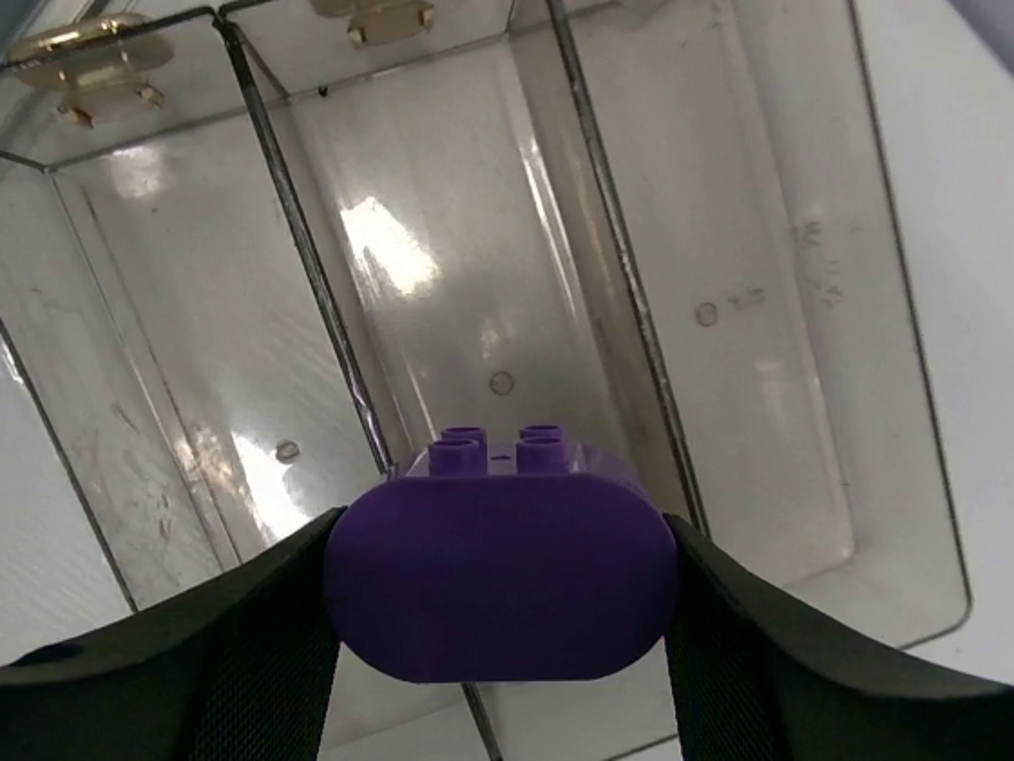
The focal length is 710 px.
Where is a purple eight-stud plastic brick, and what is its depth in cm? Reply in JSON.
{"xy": [506, 562], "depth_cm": 11.6}
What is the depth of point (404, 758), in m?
0.244
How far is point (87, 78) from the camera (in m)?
0.175
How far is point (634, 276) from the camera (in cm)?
19.7
